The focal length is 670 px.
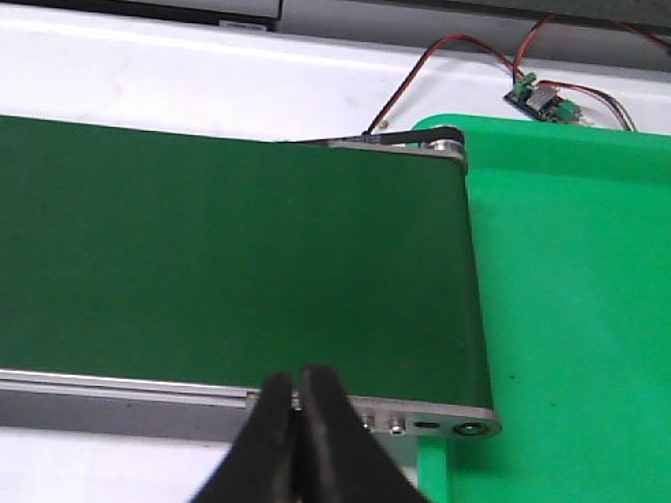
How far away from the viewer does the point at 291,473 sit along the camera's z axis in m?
0.084

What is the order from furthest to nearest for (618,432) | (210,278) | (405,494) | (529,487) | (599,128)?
(599,128) > (618,432) > (529,487) > (210,278) > (405,494)

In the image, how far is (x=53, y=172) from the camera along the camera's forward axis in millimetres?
339

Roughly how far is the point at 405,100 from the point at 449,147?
0.431 ft

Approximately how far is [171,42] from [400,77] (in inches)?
6.98

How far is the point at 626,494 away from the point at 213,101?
1.150 feet

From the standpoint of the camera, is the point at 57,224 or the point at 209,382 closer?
the point at 209,382

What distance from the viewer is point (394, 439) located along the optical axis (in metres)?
0.341

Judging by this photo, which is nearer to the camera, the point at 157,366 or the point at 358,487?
the point at 358,487

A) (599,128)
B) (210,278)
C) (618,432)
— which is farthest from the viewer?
(599,128)

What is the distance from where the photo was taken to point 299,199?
1.155 ft

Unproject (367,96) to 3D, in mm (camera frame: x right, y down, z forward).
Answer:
(24, -116, 502)

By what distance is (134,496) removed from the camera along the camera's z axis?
32.2 centimetres

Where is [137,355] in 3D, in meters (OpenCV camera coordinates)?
(-0.087, 0.045, 0.291)

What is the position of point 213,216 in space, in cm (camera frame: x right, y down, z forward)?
(-6.2, -1.8, 33.8)

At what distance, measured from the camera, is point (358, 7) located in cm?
51.3

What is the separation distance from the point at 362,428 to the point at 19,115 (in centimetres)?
43.1

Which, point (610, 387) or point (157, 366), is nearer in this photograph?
point (157, 366)

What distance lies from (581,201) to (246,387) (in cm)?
28.5

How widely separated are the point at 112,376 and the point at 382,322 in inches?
4.87

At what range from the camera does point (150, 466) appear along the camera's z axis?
0.332m

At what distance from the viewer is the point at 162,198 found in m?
0.340

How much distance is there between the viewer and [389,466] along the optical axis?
0.082 m
